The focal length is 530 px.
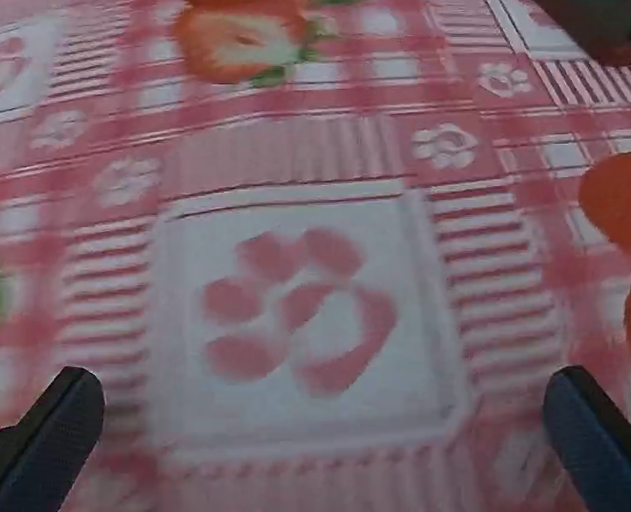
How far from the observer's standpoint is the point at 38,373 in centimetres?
12.2

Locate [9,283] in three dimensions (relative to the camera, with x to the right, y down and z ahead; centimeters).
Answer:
(-8.9, 0.9, 13.5)

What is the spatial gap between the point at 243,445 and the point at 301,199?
0.068 m

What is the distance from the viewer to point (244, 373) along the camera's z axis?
12.1 centimetres

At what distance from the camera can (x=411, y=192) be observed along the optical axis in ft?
0.473

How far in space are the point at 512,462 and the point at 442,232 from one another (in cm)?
6.2

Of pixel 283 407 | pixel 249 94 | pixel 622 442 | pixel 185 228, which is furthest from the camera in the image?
pixel 249 94

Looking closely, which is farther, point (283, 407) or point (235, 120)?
point (235, 120)

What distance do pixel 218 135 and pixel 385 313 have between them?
7.6cm

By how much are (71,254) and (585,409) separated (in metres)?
0.135

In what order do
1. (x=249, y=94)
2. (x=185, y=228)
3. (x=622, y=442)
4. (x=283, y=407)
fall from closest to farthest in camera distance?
(x=622, y=442) → (x=283, y=407) → (x=185, y=228) → (x=249, y=94)

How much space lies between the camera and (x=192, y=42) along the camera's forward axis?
0.595ft

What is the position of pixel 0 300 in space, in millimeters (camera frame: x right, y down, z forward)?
(-91, 14, 133)

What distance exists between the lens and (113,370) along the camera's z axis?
12.2 centimetres

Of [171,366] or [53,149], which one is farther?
[53,149]

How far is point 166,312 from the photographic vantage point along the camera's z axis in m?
0.129

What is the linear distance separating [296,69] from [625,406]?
0.471 ft

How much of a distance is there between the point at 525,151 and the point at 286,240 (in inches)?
3.08

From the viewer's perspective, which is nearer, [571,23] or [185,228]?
[185,228]

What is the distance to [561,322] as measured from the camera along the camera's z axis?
123 millimetres

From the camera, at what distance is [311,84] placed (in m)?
0.166

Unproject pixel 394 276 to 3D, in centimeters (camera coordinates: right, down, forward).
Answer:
(2.0, 0.5, 13.2)

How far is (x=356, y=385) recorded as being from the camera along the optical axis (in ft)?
0.390
